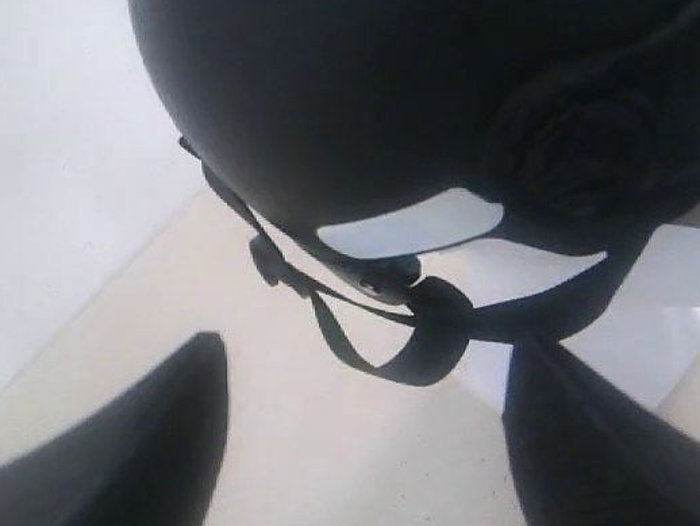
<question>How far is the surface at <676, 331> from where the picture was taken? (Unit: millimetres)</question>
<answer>391 mm</answer>
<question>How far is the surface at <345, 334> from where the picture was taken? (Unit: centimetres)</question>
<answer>52.9 cm</answer>
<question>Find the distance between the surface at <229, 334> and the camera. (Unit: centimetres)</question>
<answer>58.3 cm</answer>
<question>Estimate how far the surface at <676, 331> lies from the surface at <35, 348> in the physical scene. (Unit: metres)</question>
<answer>0.577 m</answer>
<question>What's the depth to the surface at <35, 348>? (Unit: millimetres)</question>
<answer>674 mm</answer>
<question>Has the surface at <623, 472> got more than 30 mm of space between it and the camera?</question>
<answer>Yes</answer>
